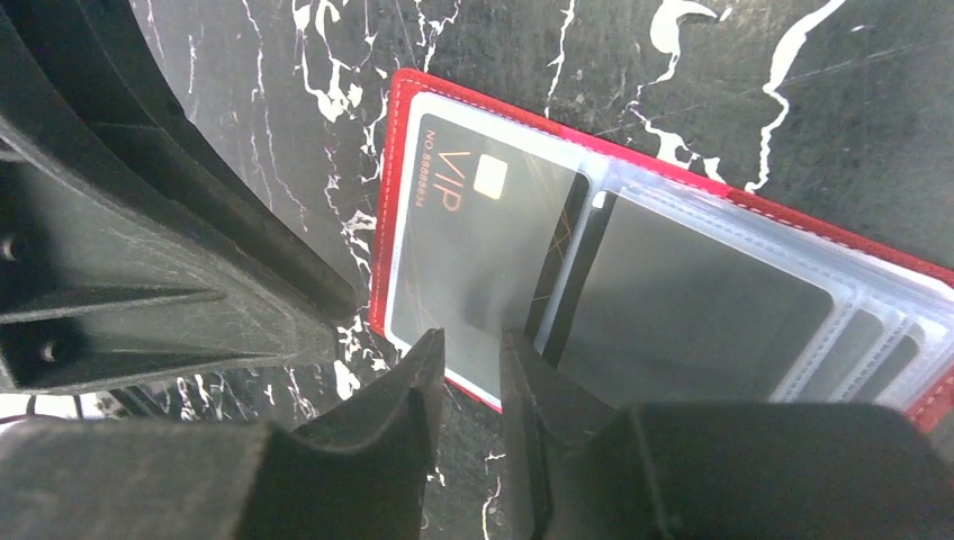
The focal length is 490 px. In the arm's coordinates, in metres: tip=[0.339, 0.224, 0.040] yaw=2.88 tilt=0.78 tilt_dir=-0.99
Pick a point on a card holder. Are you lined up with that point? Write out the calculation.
Card holder: pixel (384, 224)
Going straight down, the gripper lands at: (475, 317)
Offset right in the image ≈ -0.045 m
Offset up in the image ≈ 0.022 m
Image right, in the arm's axes = (cos(yaw), sin(yaw)) = (cos(2.88), sin(2.88)) = (-0.966, 0.259)
Image up, in the arm's axes = (-sin(yaw), cos(yaw)) = (-0.259, -0.966)
Move = offset right * image right + offset up * image up = -0.045 * (-0.966, 0.259) + 0.022 * (-0.259, -0.966) = (0.038, -0.033) m
Target = tip + move = (0.339, 0.224) + (0.038, -0.033) = (0.377, 0.191) m
Distance to move = sqrt(0.038^2 + (-0.033)^2) = 0.050 m
Lined up (within 0.02 m)? 0.050 >= 0.02, so no
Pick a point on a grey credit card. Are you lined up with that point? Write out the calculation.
Grey credit card: pixel (485, 236)
Going straight down, the gripper lands at: (475, 317)
Offset right in the image ≈ 0.005 m
Offset up in the image ≈ 0.029 m
Image right, in the arm's axes = (cos(yaw), sin(yaw)) = (cos(2.88), sin(2.88)) = (-0.966, 0.259)
Image up, in the arm's axes = (-sin(yaw), cos(yaw)) = (-0.259, -0.966)
Move = offset right * image right + offset up * image up = 0.005 * (-0.966, 0.259) + 0.029 * (-0.259, -0.966) = (-0.012, -0.027) m
Target = tip + move = (0.339, 0.224) + (-0.012, -0.027) = (0.327, 0.197) m
Distance to move = sqrt((-0.012)^2 + (-0.027)^2) = 0.030 m
Lined up (within 0.02 m)? 0.030 >= 0.02, so no
